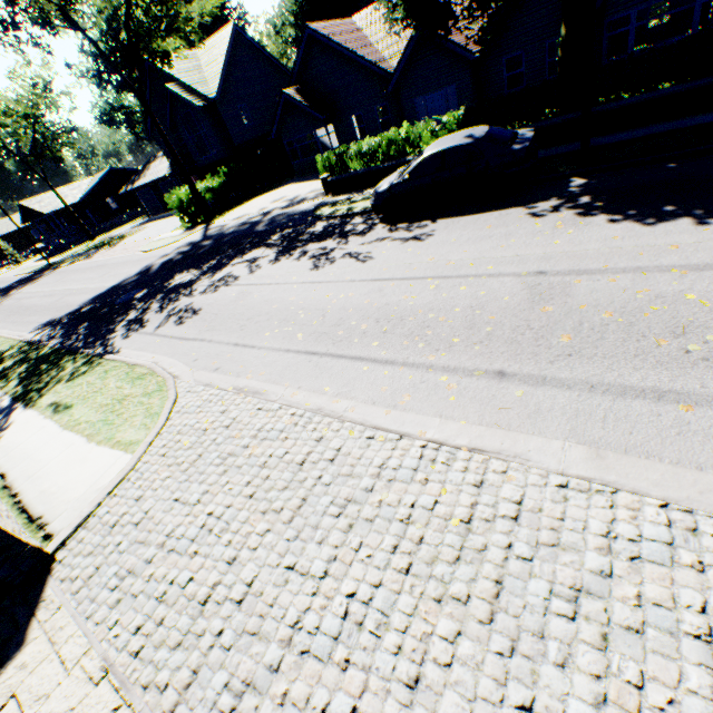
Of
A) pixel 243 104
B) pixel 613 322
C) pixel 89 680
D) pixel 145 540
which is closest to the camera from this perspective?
pixel 89 680

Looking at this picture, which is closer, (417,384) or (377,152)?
(417,384)

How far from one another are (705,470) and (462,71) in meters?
22.9

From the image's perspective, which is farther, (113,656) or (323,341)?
(323,341)

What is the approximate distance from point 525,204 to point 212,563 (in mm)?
9809

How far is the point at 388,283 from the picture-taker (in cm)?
788

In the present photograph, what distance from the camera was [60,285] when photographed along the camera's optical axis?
2355 cm

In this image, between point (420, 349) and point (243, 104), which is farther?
point (243, 104)

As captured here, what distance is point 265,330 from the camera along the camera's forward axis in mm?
8016

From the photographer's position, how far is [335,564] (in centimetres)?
337

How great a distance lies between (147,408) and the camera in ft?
22.3

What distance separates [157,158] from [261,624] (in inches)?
2038

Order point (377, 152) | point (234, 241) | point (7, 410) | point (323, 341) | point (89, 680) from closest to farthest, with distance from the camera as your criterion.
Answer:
point (89, 680), point (323, 341), point (7, 410), point (377, 152), point (234, 241)

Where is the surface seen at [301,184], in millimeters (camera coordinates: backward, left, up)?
(-24516, 3792, 11836)

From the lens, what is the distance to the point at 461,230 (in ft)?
29.4

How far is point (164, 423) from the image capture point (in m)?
6.21

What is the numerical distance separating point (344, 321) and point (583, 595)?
550 centimetres

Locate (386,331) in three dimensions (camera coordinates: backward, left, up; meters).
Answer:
(-6.36, -0.53, 0.45)

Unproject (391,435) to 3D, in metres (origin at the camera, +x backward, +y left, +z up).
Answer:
(-4.44, -0.44, -0.98)

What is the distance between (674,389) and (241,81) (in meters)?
38.5

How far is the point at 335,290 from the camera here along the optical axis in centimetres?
852

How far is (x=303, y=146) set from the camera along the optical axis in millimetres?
29141

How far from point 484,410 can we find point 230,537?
10.7 feet
